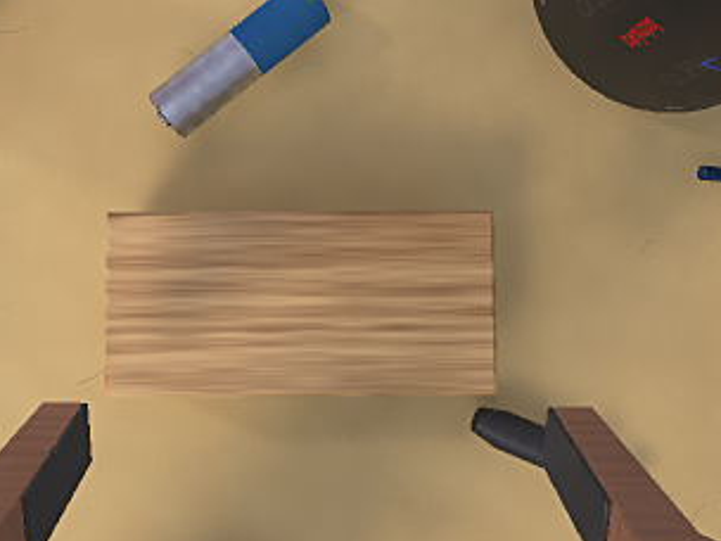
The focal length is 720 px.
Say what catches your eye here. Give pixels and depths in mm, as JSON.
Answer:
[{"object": "battery", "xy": [240, 58], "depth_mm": 178}, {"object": "block", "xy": [300, 304], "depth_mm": 167}]

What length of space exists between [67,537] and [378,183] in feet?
0.406

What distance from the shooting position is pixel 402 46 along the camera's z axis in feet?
0.637

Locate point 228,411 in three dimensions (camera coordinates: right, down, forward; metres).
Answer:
(-0.035, 0.037, 0.192)

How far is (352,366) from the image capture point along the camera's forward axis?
0.549 feet

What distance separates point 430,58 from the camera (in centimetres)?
19.5

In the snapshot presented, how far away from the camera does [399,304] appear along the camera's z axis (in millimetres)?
168

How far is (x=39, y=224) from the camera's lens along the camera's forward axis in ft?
0.620

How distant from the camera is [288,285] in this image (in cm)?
16.6

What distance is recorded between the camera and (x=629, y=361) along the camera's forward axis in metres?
0.198

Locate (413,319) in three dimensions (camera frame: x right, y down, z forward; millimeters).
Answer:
(12, 11, 168)

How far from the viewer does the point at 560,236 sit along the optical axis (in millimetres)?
197
